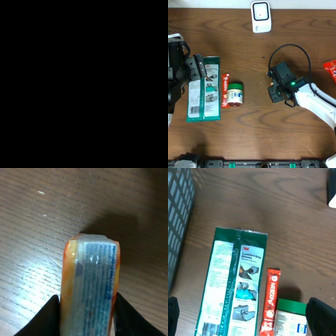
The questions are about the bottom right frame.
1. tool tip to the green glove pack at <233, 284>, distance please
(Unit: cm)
27.0 centimeters
